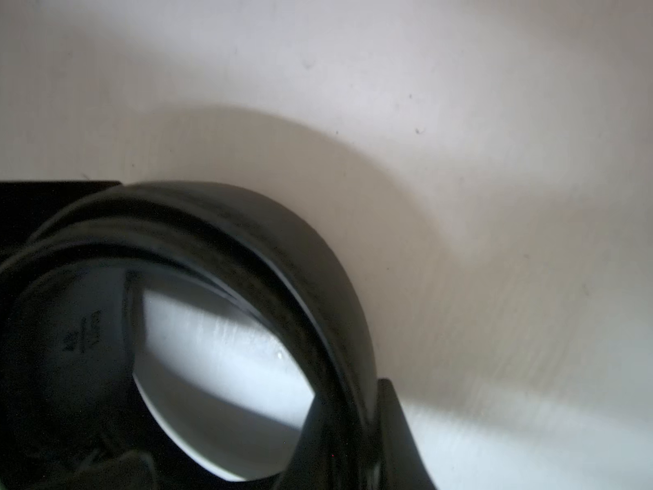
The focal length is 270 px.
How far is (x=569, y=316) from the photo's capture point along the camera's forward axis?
8.9 centimetres

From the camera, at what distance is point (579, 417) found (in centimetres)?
9.5

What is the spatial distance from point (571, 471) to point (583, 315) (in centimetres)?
6.1

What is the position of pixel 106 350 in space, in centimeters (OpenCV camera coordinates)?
(-8.9, 4.0, 12.0)

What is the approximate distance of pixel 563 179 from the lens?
0.265 ft

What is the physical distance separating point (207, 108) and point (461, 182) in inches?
3.43

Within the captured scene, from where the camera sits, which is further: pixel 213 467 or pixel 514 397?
pixel 213 467

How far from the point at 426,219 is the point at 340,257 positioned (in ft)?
0.106

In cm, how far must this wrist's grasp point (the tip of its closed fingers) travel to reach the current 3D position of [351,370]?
2.5

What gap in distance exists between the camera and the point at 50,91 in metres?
0.104

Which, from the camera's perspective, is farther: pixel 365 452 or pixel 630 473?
pixel 630 473

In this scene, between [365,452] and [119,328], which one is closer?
[365,452]

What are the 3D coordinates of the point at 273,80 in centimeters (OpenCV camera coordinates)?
(-1.6, -4.9, 8.9)

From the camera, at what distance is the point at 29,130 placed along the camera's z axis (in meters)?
0.108

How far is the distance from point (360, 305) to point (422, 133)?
5.9 cm

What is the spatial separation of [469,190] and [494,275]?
0.029 m

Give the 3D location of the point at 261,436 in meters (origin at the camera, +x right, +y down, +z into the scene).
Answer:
(-0.028, 0.078, 0.123)

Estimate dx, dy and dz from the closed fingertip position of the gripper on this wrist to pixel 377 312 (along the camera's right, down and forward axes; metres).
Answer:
(0.011, -0.026, 0.007)

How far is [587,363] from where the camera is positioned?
0.091 metres

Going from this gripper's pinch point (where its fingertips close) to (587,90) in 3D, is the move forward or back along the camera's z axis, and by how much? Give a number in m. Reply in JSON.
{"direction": "back", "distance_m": 0.020}

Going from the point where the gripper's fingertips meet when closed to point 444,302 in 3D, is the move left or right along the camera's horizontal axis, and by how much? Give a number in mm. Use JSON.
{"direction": "right", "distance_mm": 34}

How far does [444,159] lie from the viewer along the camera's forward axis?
0.279 ft

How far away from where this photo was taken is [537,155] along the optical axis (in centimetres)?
8.1

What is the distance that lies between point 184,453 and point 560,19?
206 mm

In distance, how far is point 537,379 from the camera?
96 mm
